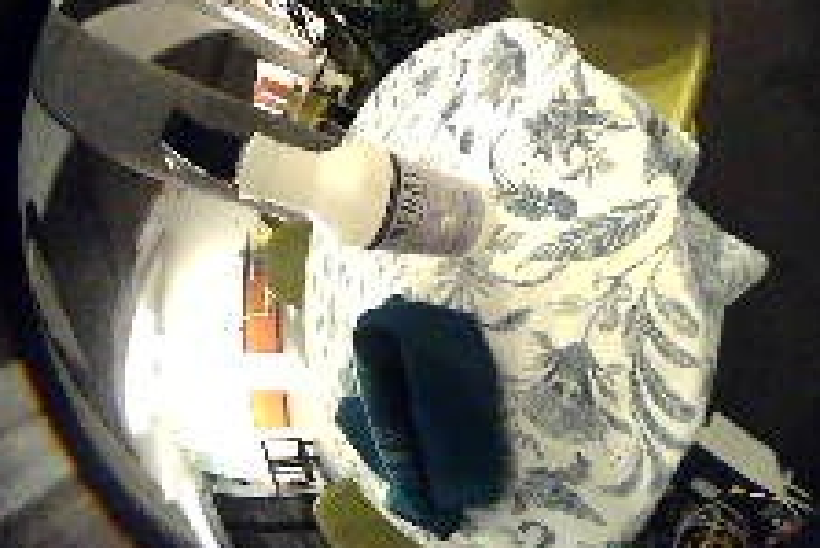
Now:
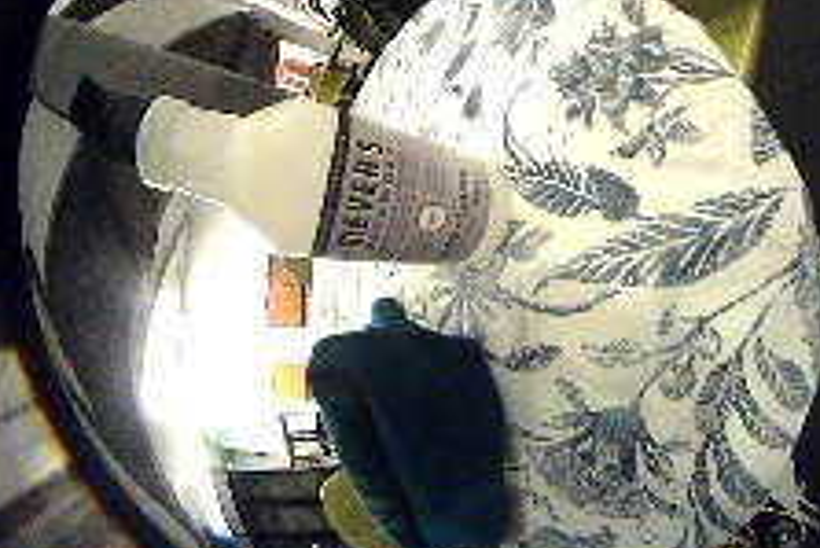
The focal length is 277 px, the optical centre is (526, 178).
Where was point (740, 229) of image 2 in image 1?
[637, 221]
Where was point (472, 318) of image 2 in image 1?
[469, 297]
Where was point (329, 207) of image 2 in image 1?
[389, 214]
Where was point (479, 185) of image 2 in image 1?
[476, 201]
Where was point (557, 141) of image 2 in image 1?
[526, 171]
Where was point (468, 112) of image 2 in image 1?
[462, 147]
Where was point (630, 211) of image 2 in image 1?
[573, 214]
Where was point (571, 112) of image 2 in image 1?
[536, 151]
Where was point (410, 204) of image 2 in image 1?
[435, 212]
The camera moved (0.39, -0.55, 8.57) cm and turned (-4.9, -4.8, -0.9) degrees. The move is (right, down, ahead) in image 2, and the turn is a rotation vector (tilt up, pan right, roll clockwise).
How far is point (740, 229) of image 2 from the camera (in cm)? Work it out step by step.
In image 1: (637, 221)
Lens distortion: too large to triangulate
Estimated depth ≈ 9.8 cm
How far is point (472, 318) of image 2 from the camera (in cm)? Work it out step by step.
In image 1: (469, 297)
Lens distortion: too large to triangulate
Estimated depth ≈ 18.9 cm
